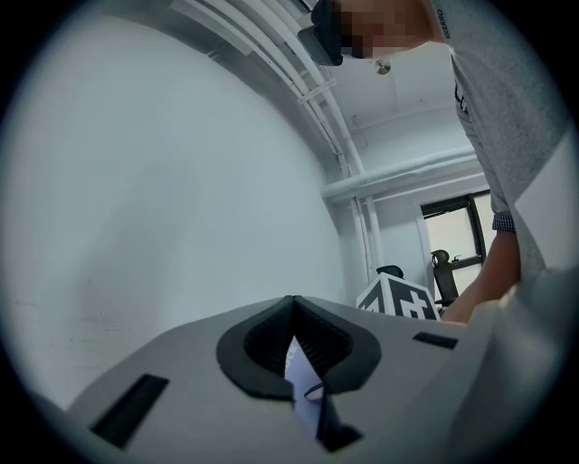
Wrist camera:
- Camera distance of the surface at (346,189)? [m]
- Around 1.319 m.
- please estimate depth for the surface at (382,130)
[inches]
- Around 54.2 in.
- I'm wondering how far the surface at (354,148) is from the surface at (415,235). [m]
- Around 1.197 m.
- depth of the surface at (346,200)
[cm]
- Around 170.2 cm.
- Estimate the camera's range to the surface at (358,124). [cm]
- Around 152.5 cm.
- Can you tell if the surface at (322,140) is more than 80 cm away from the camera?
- Yes.
